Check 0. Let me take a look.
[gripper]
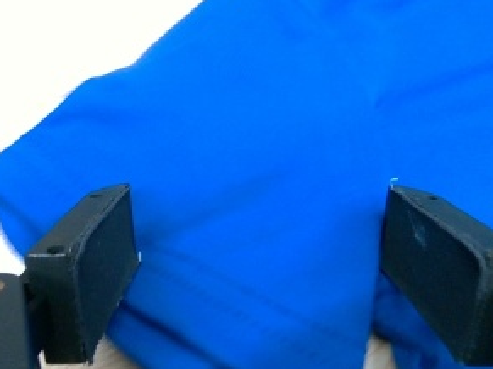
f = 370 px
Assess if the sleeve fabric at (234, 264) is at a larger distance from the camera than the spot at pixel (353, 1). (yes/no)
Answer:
no
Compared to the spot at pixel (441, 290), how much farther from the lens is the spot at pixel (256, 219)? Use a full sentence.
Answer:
Compared with the spot at pixel (441, 290), the spot at pixel (256, 219) is farther from the lens by 25 mm.
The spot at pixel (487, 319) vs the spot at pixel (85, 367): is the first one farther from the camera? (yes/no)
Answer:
no
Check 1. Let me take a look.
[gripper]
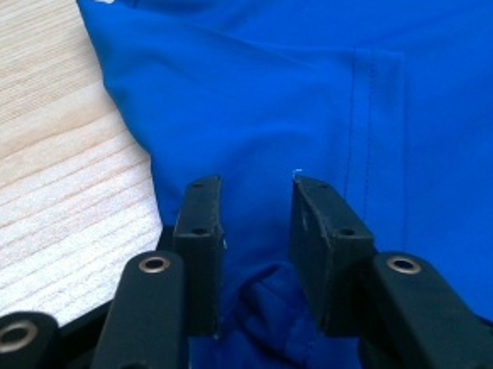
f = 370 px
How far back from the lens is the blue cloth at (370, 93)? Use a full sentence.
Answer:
Looking through the camera, the blue cloth at (370, 93) is about 139 mm away.
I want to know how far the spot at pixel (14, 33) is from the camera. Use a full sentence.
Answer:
Along the camera's viewing axis, the spot at pixel (14, 33) is 163 mm out.
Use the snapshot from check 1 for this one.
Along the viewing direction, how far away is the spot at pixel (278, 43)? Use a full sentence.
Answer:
Seen from the camera, the spot at pixel (278, 43) lies at a depth of 163 mm.
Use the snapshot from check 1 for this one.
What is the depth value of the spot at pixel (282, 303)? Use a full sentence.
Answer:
The camera depth at the spot at pixel (282, 303) is 90 mm.
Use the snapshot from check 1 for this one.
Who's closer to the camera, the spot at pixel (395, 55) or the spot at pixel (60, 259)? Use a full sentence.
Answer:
Between the spot at pixel (395, 55) and the spot at pixel (60, 259), the one closer to the camera is the spot at pixel (60, 259).
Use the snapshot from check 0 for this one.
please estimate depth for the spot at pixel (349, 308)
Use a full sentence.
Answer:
The spot at pixel (349, 308) lies at roughly 90 mm from the camera.
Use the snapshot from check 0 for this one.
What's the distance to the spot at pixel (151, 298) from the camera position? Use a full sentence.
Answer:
In camera coordinates, the spot at pixel (151, 298) has a depth of 86 mm.
